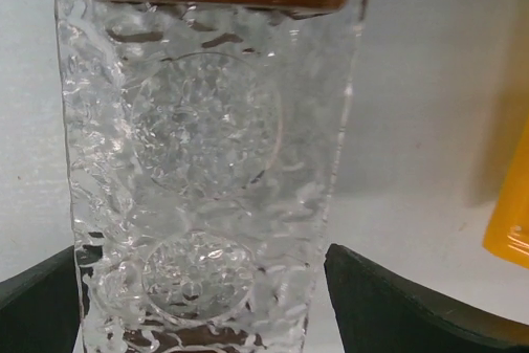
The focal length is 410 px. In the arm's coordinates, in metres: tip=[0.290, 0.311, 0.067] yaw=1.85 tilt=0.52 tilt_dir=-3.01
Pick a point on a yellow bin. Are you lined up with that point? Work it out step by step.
Yellow bin: at (513, 229)
Where the gripper would land: (206, 252)
Error right in the image: about 0.134 m
Error up in the image: about -0.005 m (as if seen from straight overhead; perspective puts the point's pixel above the landing spot)
Image right, in the arm's axes = (cos(yaw), sin(yaw)) = (cos(1.85), sin(1.85)) = (-0.276, 0.961)
Image up, in the arm's axes = (-sin(yaw), cos(yaw)) = (-0.961, -0.276)
Move = error right * image right + error up * image up = 0.134 * (-0.276, 0.961) + (-0.005) * (-0.961, -0.276) = (-0.032, 0.130) m
Goal = tip + move = (0.290, 0.311) + (-0.032, 0.130) = (0.258, 0.441) m
Distance to move = sqrt((-0.032)^2 + 0.130^2) = 0.134 m
Lined up (within 0.02 m)? 0.134 >= 0.02, so no
